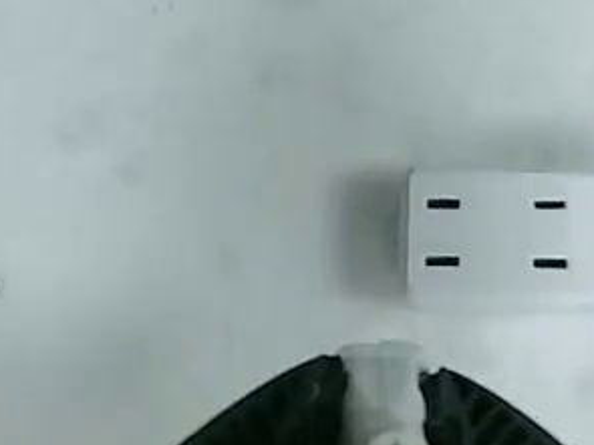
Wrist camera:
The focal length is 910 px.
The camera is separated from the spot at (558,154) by 0.20 meters.
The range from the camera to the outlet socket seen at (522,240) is 0.18 meters.
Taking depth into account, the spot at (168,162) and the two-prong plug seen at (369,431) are 0.12 meters apart.
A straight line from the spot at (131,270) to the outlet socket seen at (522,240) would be 0.09 meters long.
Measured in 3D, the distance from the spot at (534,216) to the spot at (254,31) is 0.09 meters.
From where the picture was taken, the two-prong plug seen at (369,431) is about 0.12 meters away.
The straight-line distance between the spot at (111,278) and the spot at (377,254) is 0.06 meters.
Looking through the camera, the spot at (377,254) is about 0.21 meters away.
